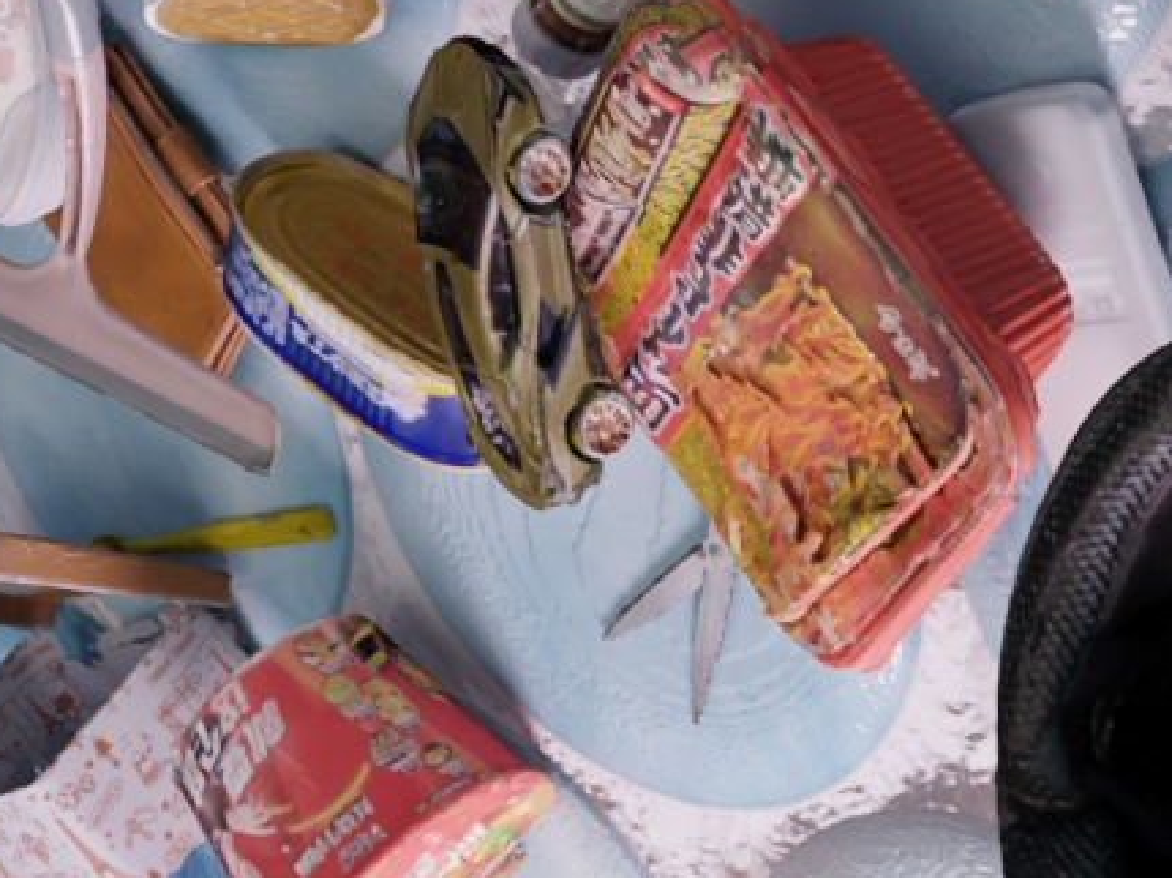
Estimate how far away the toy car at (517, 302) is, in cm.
80.5
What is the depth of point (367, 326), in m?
0.906
